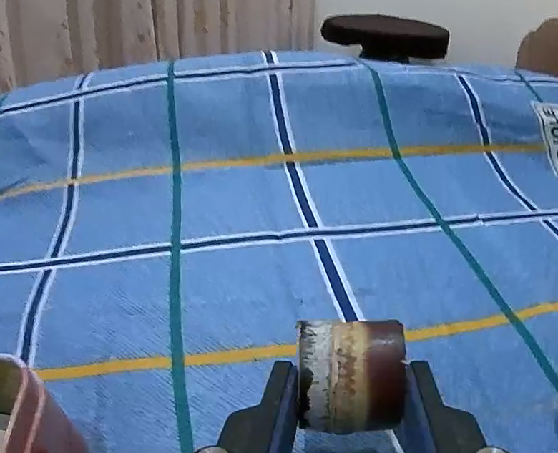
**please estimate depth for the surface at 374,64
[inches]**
12.9 in

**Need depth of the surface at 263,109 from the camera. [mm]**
312 mm

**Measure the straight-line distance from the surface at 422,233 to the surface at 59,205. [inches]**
9.2 in

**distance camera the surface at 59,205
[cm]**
27.4 cm

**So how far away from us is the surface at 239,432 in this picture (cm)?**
8.8 cm

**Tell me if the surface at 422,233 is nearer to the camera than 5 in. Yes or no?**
No

